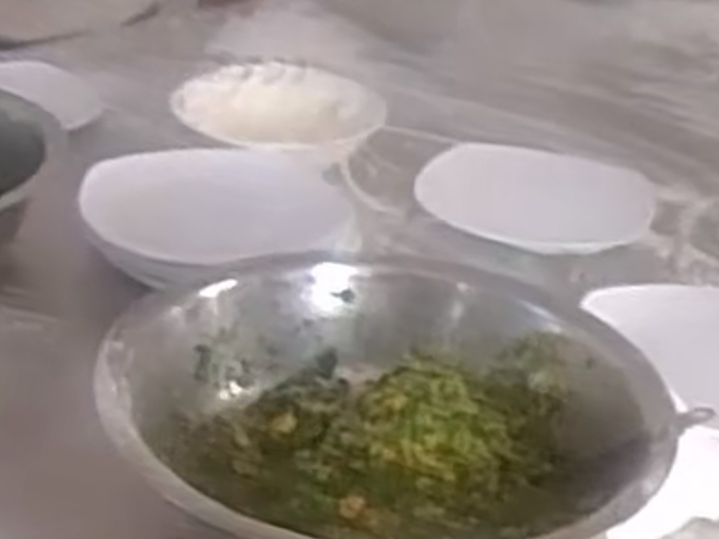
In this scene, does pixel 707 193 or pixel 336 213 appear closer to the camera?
pixel 336 213

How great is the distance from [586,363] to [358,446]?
0.140m

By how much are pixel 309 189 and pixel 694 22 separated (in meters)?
0.739

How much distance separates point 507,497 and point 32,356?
343 millimetres

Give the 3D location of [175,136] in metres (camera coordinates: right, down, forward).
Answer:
(-0.162, -0.117, 1.154)

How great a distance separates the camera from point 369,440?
0.655 meters

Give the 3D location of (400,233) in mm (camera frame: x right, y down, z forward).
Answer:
(31, -27, 1010)

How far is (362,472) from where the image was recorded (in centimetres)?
65.9

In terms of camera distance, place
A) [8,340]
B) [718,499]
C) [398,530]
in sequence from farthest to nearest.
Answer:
[8,340] > [718,499] > [398,530]

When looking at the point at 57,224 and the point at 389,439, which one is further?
the point at 57,224

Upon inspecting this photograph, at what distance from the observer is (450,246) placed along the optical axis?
1.008 meters

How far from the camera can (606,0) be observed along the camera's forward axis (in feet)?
5.201

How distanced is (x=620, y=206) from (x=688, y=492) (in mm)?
369

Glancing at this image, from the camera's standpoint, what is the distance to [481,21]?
1.471 metres

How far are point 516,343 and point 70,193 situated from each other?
0.347 metres

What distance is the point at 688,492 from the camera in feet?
2.418

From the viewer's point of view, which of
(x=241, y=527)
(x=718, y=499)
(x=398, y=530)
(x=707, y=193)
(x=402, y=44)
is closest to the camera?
(x=241, y=527)

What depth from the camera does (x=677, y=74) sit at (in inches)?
56.26

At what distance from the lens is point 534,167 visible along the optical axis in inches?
43.49

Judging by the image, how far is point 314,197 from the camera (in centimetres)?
100.5

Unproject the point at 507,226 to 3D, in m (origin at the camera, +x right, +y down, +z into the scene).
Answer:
(0.113, -0.033, 1.029)

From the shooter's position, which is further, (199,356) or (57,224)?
(57,224)

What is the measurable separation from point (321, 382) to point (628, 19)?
0.899 meters
